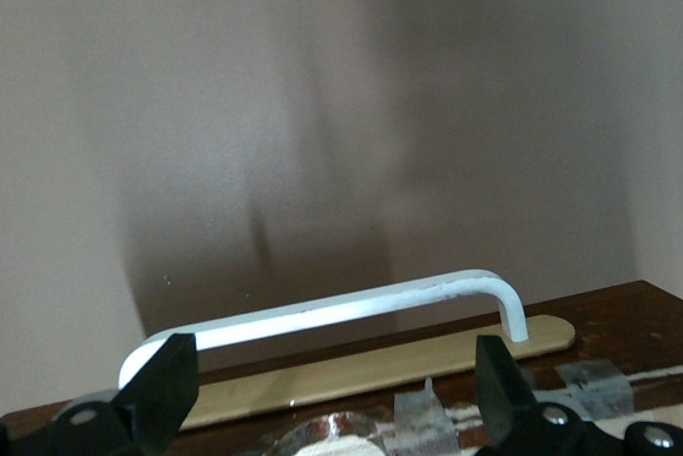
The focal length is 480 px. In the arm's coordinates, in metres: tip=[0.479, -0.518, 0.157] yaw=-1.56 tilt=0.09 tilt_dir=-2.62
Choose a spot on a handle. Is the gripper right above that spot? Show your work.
Handle: pixel (339, 308)
Spot straight below the gripper: (338, 309)
Error right in the image ≈ 0.000 m
Error up in the image ≈ 0.000 m
Image right, in the arm's axes = (cos(yaw), sin(yaw)) = (cos(-1.56), sin(-1.56)) = (0.011, -1.000)
Image up, in the arm's axes = (-sin(yaw), cos(yaw)) = (1.000, 0.011)
Move = error right * image right + error up * image up = 0.000 * (0.011, -1.000) + 0.000 * (1.000, 0.011) = (0.000, 0.000) m
New position = tip + move = (0.479, -0.518) + (0.000, 0.000) = (0.479, -0.518) m
Distance to move = sqrt(0.000^2 + 0.000^2) = 0.000 m
Lined up (within 0.02 m)? 0.000 < 0.02, so yes
